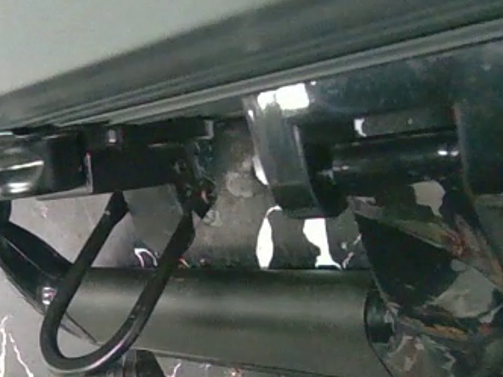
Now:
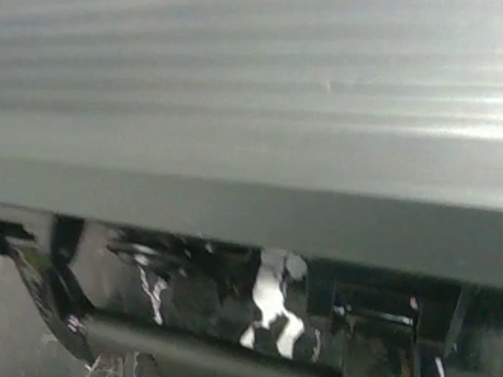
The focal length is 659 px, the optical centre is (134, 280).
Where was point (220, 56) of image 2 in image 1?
out of view
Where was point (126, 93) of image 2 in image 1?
out of view
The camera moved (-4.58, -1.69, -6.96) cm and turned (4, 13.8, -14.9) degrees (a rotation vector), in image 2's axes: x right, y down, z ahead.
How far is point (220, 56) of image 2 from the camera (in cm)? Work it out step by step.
Same point in image 1: out of view, so can't triangulate
Depth ~ 12.5 cm
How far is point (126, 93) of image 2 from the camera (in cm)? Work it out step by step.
Same point in image 1: out of view, so can't triangulate
Depth ~ 13.7 cm
